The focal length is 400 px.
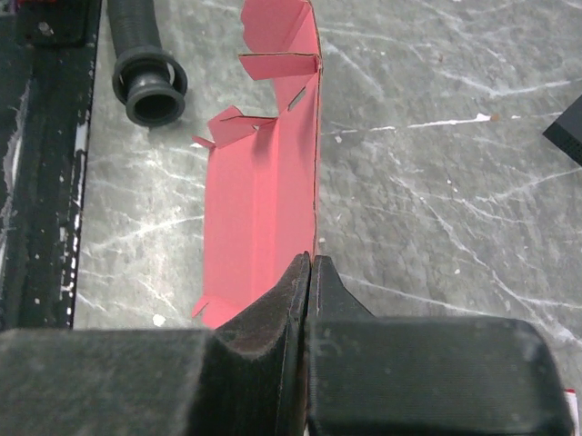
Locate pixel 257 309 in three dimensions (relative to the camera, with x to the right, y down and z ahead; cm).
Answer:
(-0.8, 2.1, 9.3)

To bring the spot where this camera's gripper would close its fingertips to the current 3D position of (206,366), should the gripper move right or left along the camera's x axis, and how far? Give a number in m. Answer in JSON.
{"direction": "left", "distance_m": 0.016}

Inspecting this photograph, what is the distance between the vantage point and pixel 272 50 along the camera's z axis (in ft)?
0.553

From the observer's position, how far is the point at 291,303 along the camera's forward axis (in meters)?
0.095

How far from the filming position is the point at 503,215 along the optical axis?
1.234ft

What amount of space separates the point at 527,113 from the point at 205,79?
360mm

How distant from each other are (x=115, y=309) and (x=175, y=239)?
0.078 metres

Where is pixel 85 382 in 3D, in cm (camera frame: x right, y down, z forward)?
(-1.6, 1.3, 3.2)

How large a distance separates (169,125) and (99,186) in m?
0.092

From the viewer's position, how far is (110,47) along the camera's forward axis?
0.465m

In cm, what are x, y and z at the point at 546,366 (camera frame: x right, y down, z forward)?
(2.1, 1.2, 3.0)

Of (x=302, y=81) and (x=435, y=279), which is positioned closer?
(x=302, y=81)

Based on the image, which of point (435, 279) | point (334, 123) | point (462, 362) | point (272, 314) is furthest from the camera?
point (334, 123)

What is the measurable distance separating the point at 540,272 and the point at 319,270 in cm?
33.0

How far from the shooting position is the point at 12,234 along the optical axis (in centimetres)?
38.8

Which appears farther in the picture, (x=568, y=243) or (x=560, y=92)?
(x=560, y=92)

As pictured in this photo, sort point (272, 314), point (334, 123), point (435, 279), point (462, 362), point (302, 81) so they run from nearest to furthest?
1. point (462, 362)
2. point (272, 314)
3. point (302, 81)
4. point (435, 279)
5. point (334, 123)

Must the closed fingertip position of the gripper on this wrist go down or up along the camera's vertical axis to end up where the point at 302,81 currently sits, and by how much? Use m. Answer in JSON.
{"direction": "up", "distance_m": 0.073}

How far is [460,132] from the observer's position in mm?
410

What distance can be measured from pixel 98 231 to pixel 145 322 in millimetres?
101

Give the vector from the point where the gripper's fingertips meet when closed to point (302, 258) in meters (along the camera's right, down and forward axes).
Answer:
(-0.005, -0.004, -0.011)

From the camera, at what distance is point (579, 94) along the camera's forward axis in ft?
1.381

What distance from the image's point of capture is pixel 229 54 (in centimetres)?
45.5

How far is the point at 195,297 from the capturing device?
36.3cm

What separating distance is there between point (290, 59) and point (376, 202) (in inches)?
10.15

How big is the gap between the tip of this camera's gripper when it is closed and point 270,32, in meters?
0.098

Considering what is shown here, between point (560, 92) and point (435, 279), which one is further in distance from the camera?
point (560, 92)
